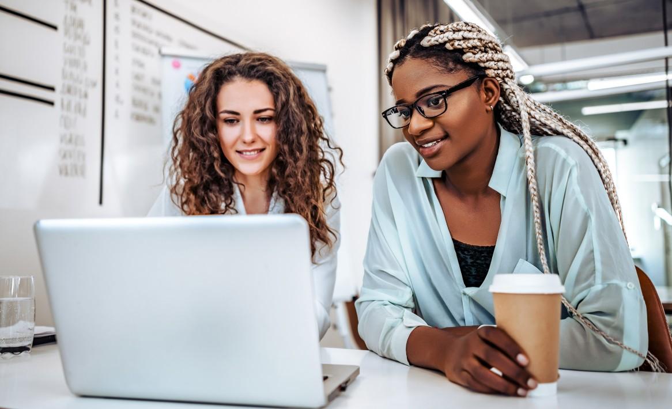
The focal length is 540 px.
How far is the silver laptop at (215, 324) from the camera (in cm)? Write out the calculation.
Edge pixels: (64, 373), (358, 367)
Physical span ≈ 33.8 cm
Span in the image = √((358 - 64)² + (373 - 367)²) = 294 px
Distance from the camera = focal length × physical span / span in the image = 540 × 33.8 / 294 = 62.1 cm
